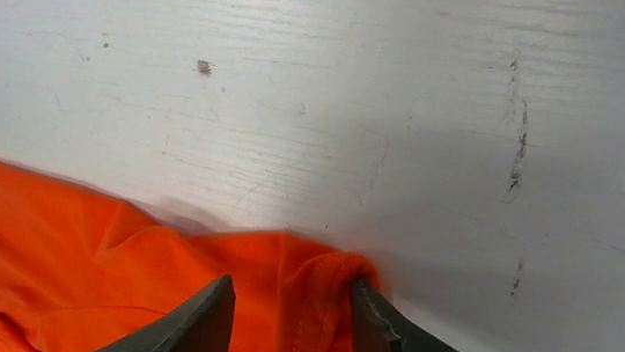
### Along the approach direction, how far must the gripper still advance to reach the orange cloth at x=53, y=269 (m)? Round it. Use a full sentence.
The remaining forward travel before the fingers are even with the orange cloth is 0.07 meters.

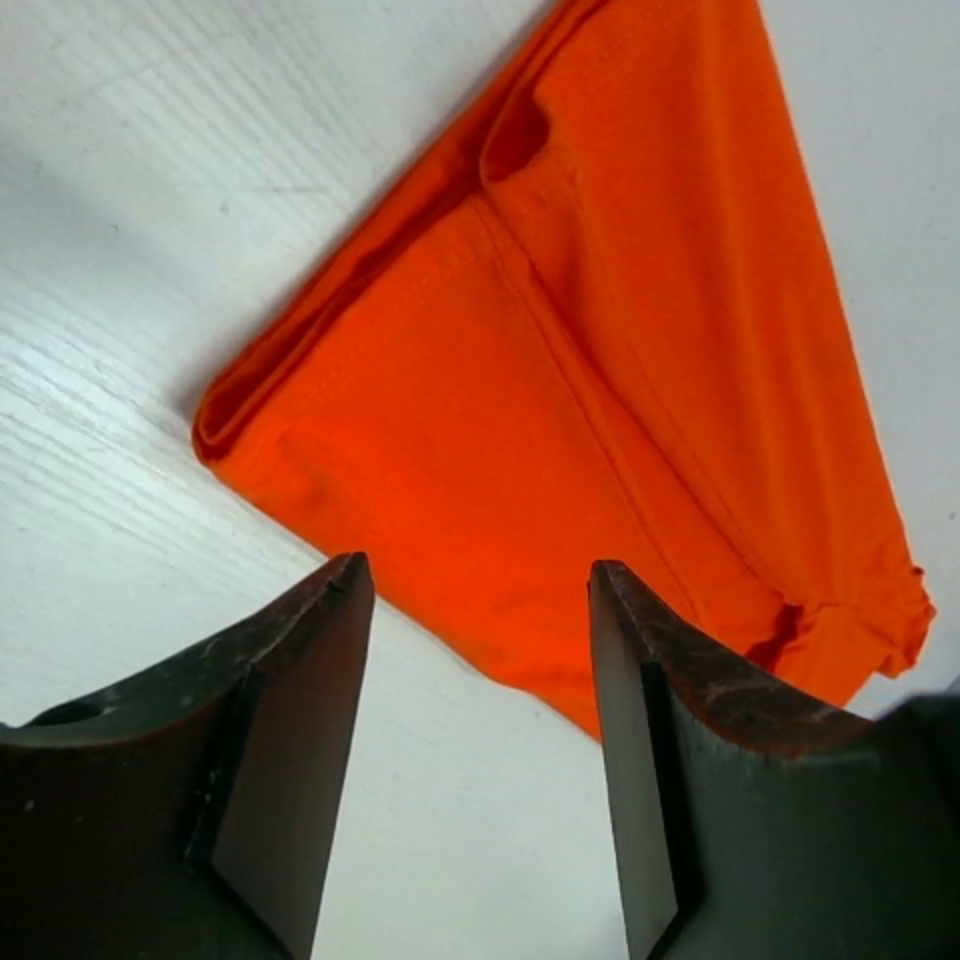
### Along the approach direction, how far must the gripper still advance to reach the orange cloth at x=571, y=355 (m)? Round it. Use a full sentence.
The remaining forward travel before the fingers are even with the orange cloth is 0.12 meters.

